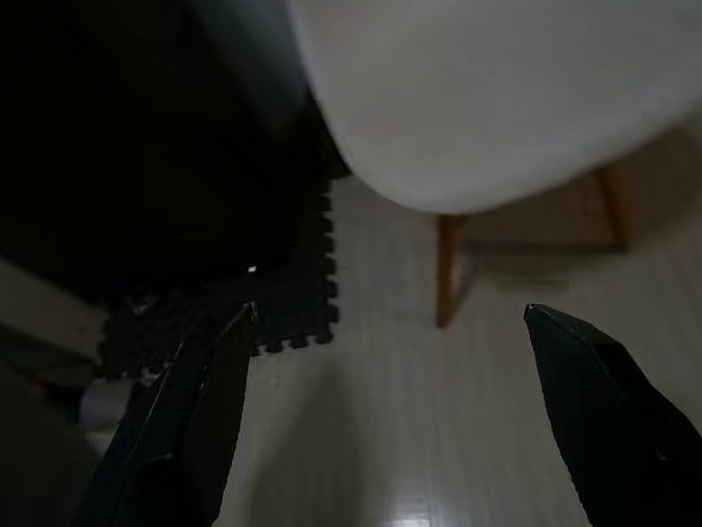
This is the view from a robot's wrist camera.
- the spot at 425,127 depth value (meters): 0.52
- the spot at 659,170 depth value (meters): 0.87
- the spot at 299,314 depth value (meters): 0.92
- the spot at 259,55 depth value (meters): 0.95
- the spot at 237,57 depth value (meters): 0.95
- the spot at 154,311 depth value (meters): 1.01
